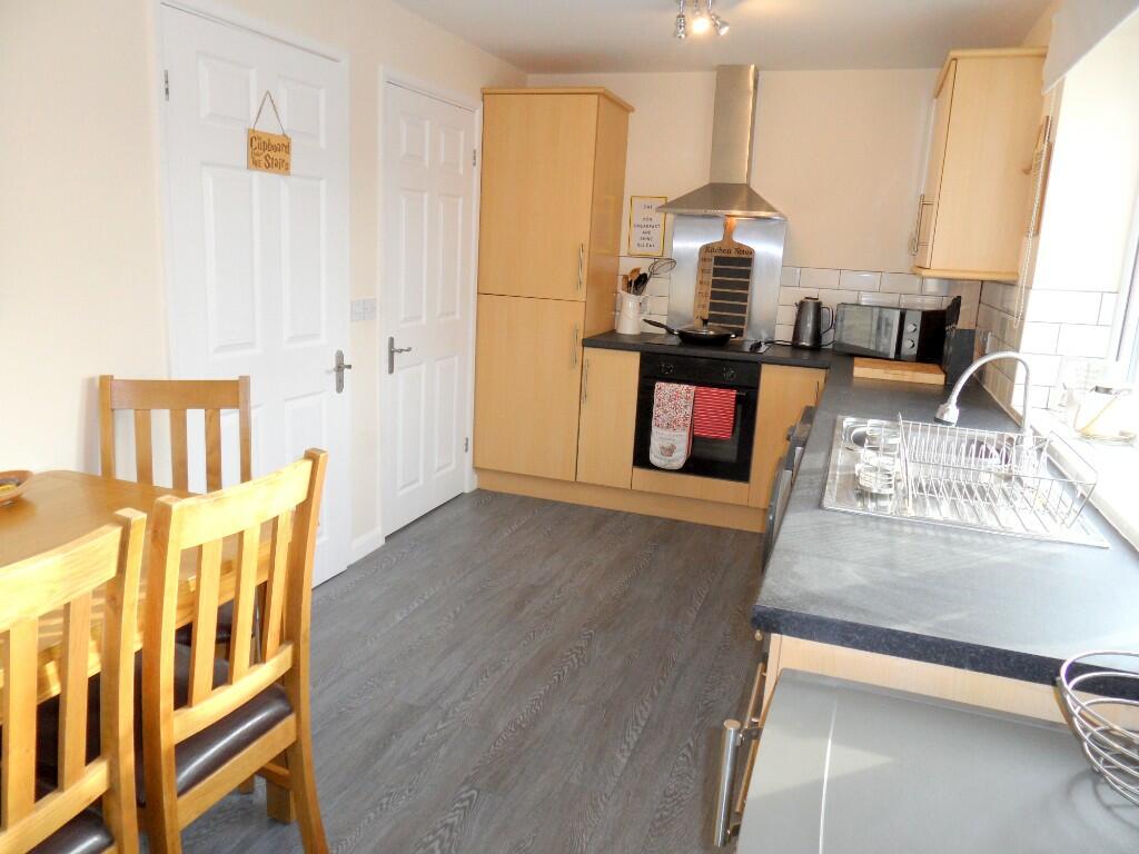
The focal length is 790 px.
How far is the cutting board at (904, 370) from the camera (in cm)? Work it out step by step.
Endpoints: (852, 367), (945, 376)
True size ~ 38.1 cm
Apparent size = sqrt((945 - 852)**2 + (376 - 367)**2) = 93 px
Depth = focal length * true size / apparent size = 790 * 38.1 / 93 = 323.6 cm
